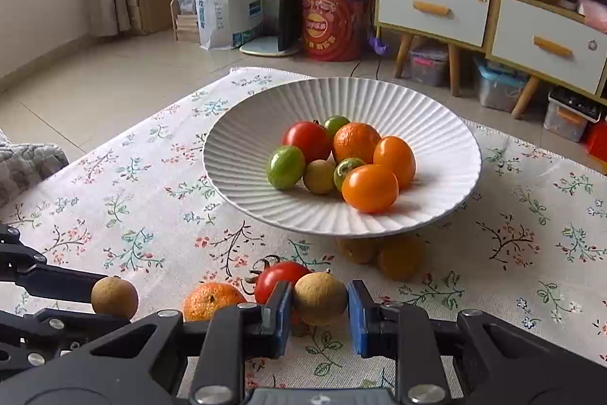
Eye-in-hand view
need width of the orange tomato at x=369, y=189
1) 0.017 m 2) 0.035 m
2
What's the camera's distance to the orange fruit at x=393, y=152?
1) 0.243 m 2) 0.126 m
1
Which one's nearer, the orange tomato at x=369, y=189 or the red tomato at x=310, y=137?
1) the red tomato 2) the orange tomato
2
